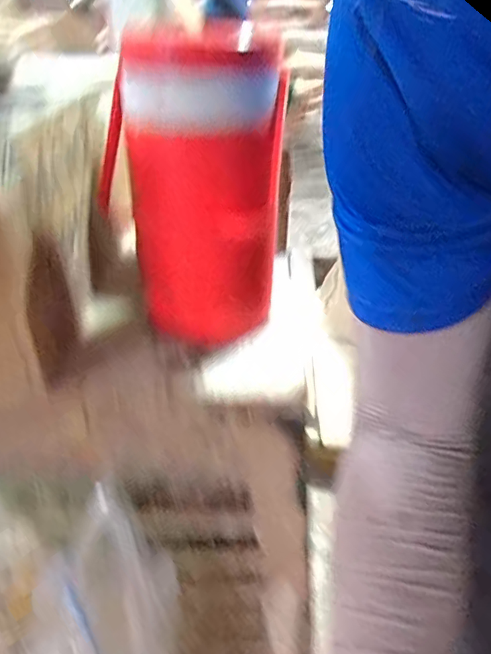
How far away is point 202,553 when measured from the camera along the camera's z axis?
418 millimetres

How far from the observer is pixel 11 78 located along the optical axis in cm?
44.7

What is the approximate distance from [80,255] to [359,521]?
284 mm

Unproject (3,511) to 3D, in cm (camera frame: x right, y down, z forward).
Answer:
(-18.8, 14.3, 40.4)

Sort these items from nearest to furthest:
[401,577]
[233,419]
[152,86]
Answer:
[401,577] → [152,86] → [233,419]

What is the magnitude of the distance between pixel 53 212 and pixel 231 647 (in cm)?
41.0

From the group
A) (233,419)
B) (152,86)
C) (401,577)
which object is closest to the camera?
(401,577)

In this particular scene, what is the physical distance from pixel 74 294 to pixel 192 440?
14.5 centimetres

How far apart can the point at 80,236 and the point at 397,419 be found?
0.277 meters

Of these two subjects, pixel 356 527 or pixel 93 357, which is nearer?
pixel 356 527

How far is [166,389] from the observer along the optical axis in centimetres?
35.4

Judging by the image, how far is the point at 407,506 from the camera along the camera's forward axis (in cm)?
29.5

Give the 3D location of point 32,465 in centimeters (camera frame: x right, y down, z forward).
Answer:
(-15.3, 10.0, 37.4)

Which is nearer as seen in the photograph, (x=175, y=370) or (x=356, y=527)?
(x=356, y=527)

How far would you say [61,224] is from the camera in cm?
37.4

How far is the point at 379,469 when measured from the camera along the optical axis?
1.001 ft

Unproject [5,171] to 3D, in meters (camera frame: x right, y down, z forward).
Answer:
(-0.130, -0.084, 0.281)

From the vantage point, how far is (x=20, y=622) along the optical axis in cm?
48.9

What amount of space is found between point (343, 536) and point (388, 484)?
39 millimetres

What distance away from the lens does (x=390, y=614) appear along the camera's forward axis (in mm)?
269

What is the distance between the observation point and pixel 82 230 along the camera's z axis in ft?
1.382

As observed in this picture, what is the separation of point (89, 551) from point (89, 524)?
0.018 m

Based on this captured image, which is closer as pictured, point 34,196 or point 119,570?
point 34,196
